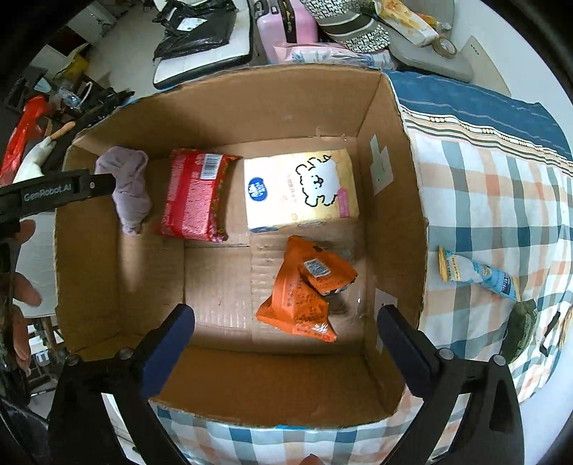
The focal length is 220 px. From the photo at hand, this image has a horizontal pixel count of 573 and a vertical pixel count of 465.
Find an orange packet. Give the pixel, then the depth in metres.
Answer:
[306,290], 0.162 metres

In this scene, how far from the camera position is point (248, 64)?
61.9cm

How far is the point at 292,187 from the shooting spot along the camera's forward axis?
17.0 cm

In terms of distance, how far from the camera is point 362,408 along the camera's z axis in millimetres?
119

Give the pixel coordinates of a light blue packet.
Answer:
(476, 274)

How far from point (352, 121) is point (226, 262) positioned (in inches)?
7.63

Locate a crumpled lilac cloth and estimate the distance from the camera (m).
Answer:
(131, 188), 0.193 m

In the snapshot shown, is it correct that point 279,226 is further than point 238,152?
No

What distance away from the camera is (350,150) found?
8.41 inches

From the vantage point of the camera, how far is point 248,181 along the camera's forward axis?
0.576 feet

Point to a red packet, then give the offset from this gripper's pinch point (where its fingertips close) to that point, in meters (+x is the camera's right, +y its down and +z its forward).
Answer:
(195,195), offset (-0.090, -0.084, 0.075)

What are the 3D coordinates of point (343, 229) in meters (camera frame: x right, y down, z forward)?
(0.057, -0.013, 0.212)

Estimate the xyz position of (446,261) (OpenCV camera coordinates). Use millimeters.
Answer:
(178, 20, 196)

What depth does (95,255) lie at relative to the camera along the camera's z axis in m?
0.203

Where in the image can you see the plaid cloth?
(484, 200)

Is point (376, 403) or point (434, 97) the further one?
point (434, 97)

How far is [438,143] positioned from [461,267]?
14.9 cm

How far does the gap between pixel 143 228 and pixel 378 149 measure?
0.273 meters

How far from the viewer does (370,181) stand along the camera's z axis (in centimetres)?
18.8

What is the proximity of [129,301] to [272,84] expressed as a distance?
0.983 feet

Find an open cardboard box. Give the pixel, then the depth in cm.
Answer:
(390, 186), 14.5 cm

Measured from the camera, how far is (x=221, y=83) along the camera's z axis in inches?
5.15

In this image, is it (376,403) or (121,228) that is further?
(121,228)
